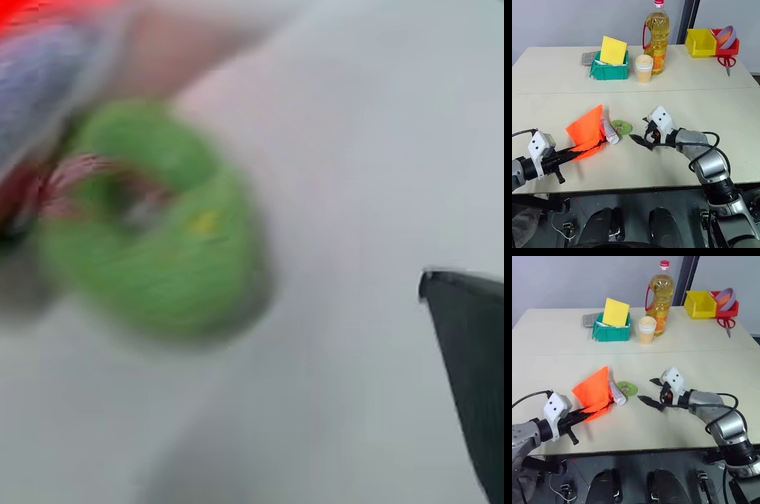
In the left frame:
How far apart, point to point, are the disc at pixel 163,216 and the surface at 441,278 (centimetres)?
They're about 8.2 centimetres apart.
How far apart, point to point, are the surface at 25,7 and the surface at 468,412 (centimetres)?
They're about 16.1 centimetres apart.
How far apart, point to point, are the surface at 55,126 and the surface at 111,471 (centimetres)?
They're about 8.9 centimetres apart.
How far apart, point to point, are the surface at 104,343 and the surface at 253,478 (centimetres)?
They're about 4.5 centimetres apart.
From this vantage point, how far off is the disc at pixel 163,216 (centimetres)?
Maybe 16.8 centimetres.
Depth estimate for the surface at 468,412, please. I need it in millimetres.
Depth: 93 millimetres.
